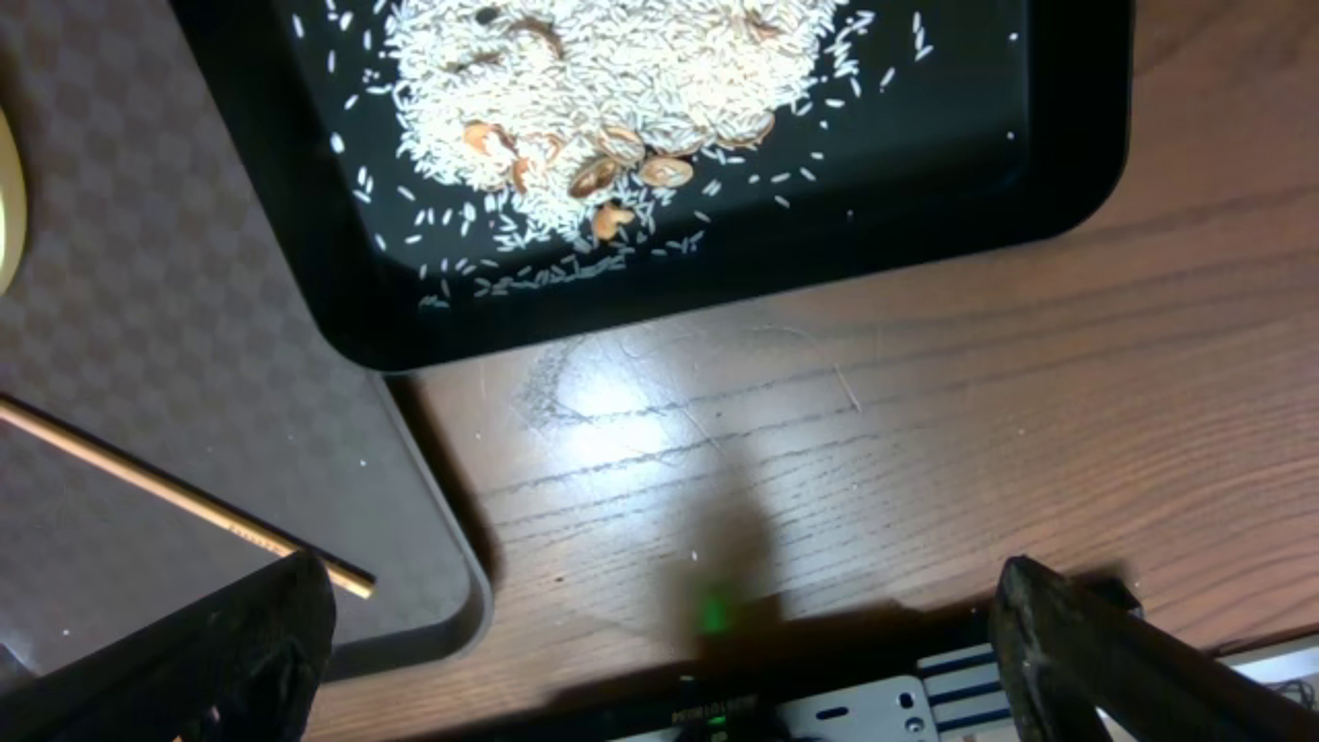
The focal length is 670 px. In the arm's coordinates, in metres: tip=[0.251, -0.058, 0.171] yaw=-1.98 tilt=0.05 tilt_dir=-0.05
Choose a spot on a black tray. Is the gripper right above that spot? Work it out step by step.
Black tray: pixel (973, 163)
Spot straight below the gripper: (663, 303)
Gap right in the image ≈ 0.111 m
Gap up in the image ≈ 0.047 m
Image right, in the arm's axes = (cos(yaw), sin(yaw)) = (cos(-1.98), sin(-1.98)) = (-0.398, -0.917)
Image up, in the arm's axes = (-sin(yaw), cos(yaw)) = (0.917, -0.398)
Move = gap right × image right + gap up × image up = 0.111 × (-0.398, -0.917) + 0.047 × (0.917, -0.398) = (-0.001, -0.120) m
Goal = tip + move = (0.251, -0.058) + (-0.001, -0.120) = (0.250, -0.178) m
Length of the move = √((-0.001)² + (-0.120)²) = 0.120 m
Lined up (within 0.02 m)? 0.120 ≥ 0.02, so no
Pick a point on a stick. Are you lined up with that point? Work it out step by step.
Stick: pixel (120, 464)
Spot straight below the gripper: (663, 303)
Gap right in the image ≈ -0.253 m
Gap up in the image ≈ -0.091 m
Image right, in the arm's axes = (cos(yaw), sin(yaw)) = (cos(-1.98), sin(-1.98)) = (-0.398, -0.917)
Image up, in the arm's axes = (-sin(yaw), cos(yaw)) = (0.917, -0.398)
Move = gap right × image right + gap up × image up = -0.253 × (-0.398, -0.917) + (-0.091) × (0.917, -0.398) = (0.017, 0.268) m
Goal = tip + move = (0.251, -0.058) + (0.017, 0.268) = (0.268, 0.210) m
Length of the move = √(0.017² + 0.268²) = 0.269 m
Lined up (within 0.02 m)? 0.269 ≥ 0.02, so no
